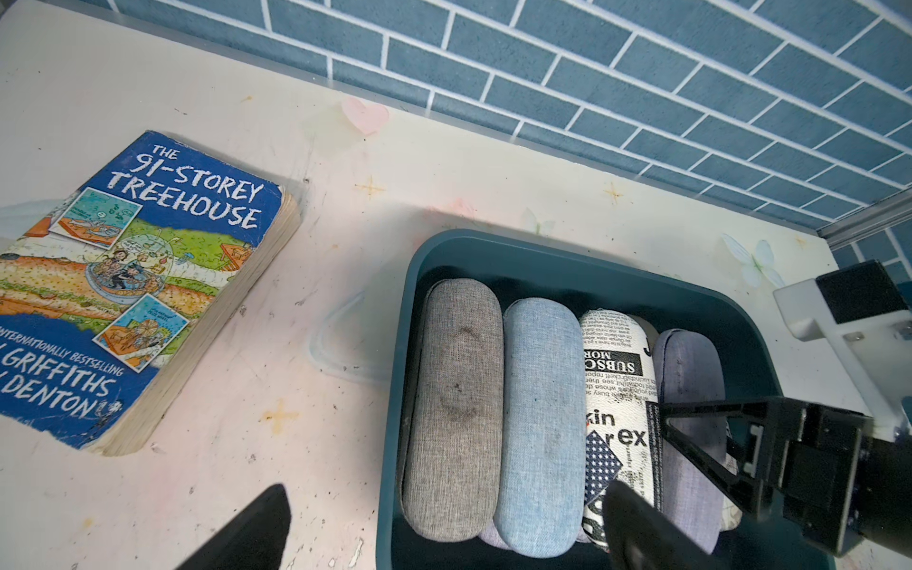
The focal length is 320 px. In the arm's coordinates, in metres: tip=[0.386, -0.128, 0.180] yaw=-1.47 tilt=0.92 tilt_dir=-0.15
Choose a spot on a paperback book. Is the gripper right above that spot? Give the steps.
Paperback book: pixel (128, 280)
Spot straight below the gripper: (394, 468)
Error right in the picture ≈ -0.179 m
Error up in the picture ≈ 0.110 m
Picture right, in the arm's axes = (cos(yaw), sin(yaw)) = (cos(-1.47), sin(-1.47)) = (0.101, -0.995)
Picture up, in the arm's axes = (-sin(yaw), cos(yaw)) = (0.995, 0.101)
Move = error right * picture right + error up * picture up = -0.179 * (0.101, -0.995) + 0.110 * (0.995, 0.101) = (0.091, 0.189) m
Goal = tip + move = (0.386, -0.128) + (0.091, 0.189) = (0.477, 0.061) m
Length of the move = sqrt(0.091^2 + 0.189^2) = 0.210 m
Lined up (within 0.02 m)? 0.210 >= 0.02, so no
